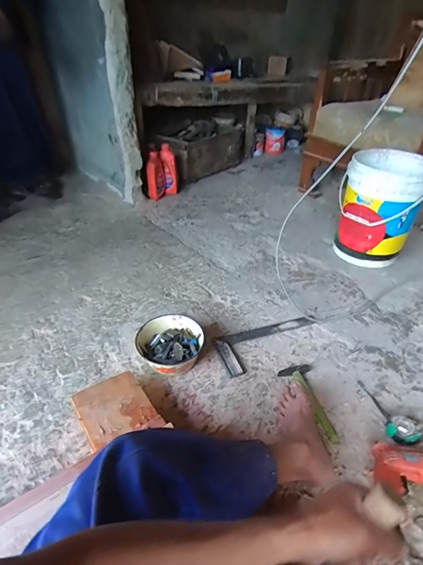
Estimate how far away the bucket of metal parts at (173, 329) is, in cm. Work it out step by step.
Edges: (134, 343), (204, 343)
Physical size ≈ 19.7 cm
Size in the image = 204 - 134 = 70 px
Focal length ≈ 340 px
Distance from the camera = focal length * physical size / size in the image = 340 * 19.7 / 70 = 95.7 cm
